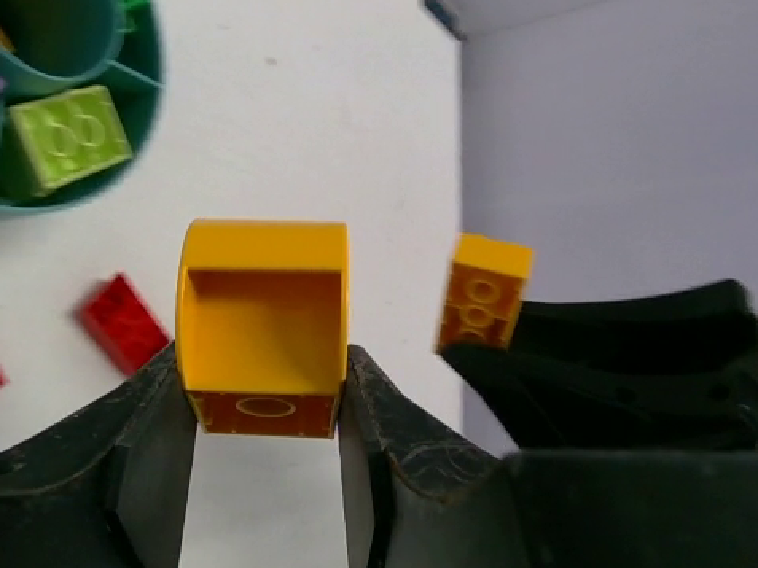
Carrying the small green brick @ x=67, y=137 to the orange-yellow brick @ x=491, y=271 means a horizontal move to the right in the frame.
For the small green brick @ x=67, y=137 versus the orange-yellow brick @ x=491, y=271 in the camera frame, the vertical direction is up.
